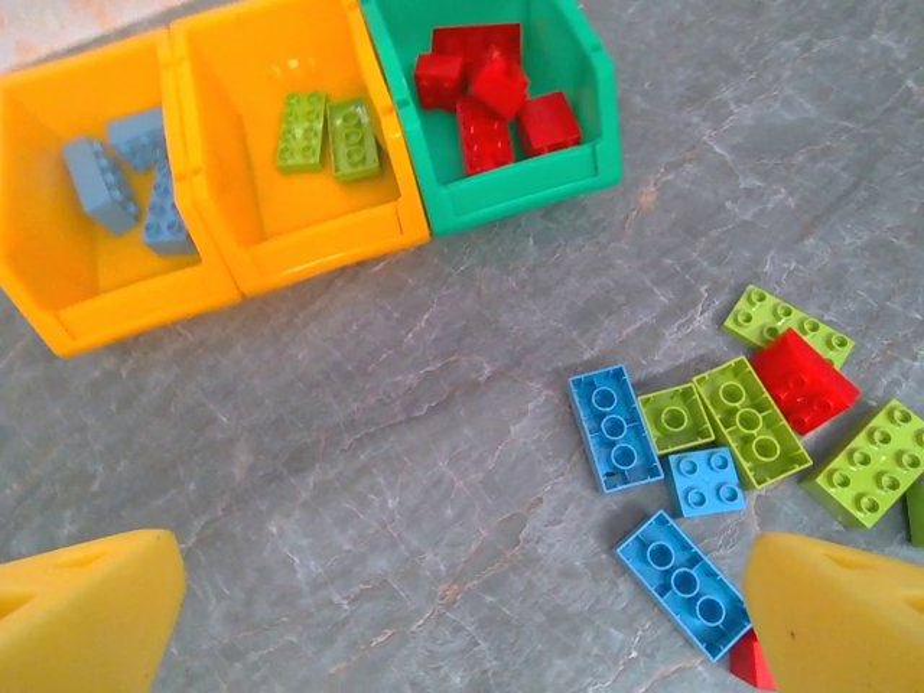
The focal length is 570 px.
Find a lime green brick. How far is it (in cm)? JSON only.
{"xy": [748, 422], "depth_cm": 30.3}
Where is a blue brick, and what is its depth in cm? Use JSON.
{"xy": [682, 578], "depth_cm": 27.9}
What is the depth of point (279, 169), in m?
0.40
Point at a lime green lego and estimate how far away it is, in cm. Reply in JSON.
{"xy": [881, 462], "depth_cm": 28.4}
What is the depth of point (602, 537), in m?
0.30
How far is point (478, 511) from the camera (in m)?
0.32
